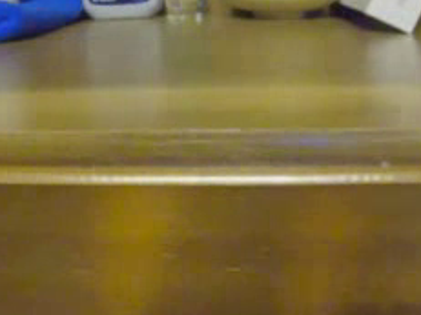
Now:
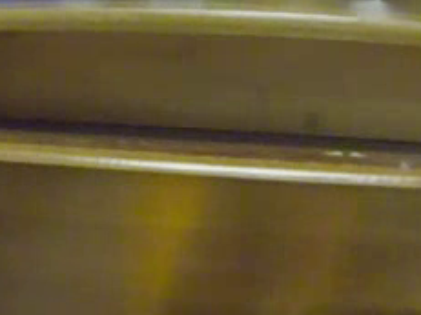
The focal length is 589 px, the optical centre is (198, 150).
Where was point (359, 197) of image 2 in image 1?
moved
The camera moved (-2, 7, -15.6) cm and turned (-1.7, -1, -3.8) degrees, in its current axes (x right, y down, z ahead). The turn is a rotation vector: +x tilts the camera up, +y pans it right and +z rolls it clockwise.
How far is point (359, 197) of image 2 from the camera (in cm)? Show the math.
Match in image 1: it moved, so can't triangulate
Estimated depth: about 11.9 cm
